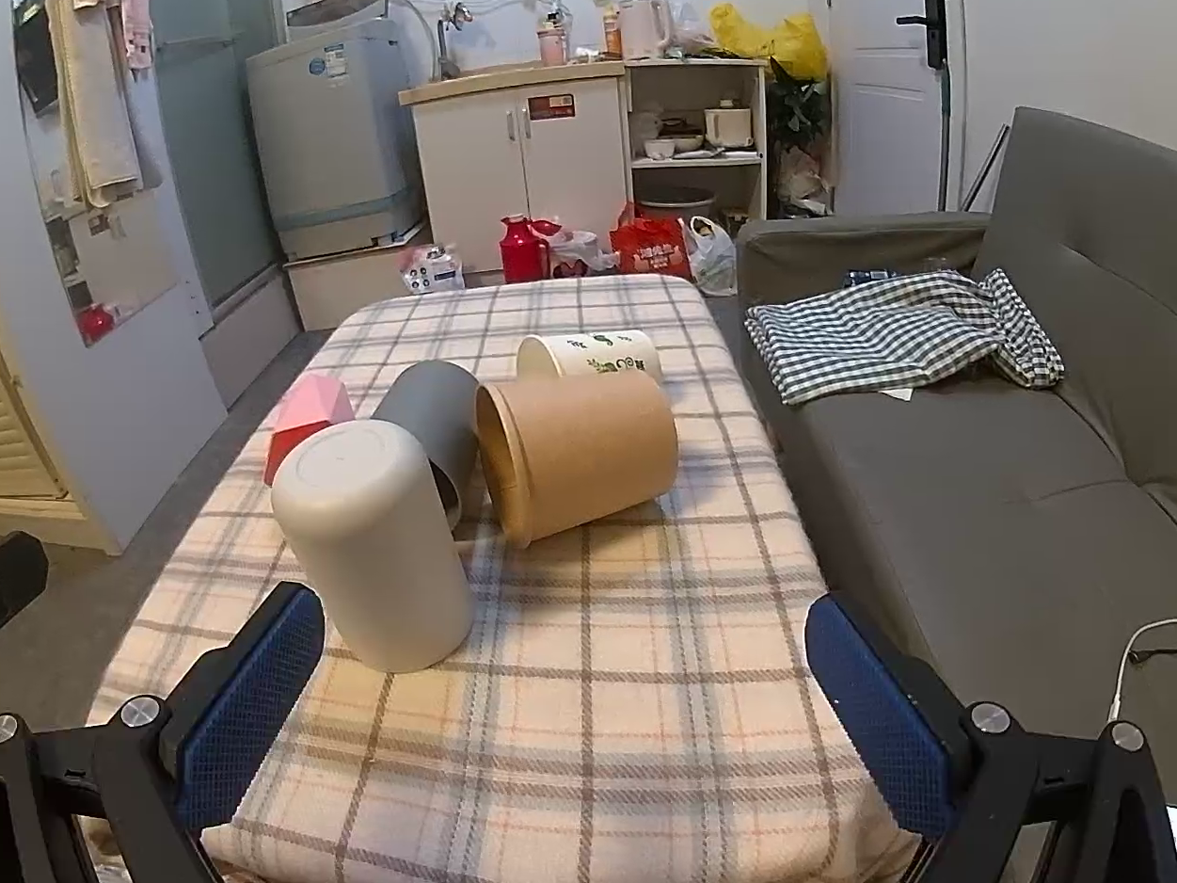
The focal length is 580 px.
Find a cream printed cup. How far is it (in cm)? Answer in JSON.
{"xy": [596, 353], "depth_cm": 36.8}
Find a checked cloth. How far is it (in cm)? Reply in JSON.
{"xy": [627, 756], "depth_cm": 20.3}
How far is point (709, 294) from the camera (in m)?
1.88
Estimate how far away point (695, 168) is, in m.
1.97
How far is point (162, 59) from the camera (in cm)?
112.6
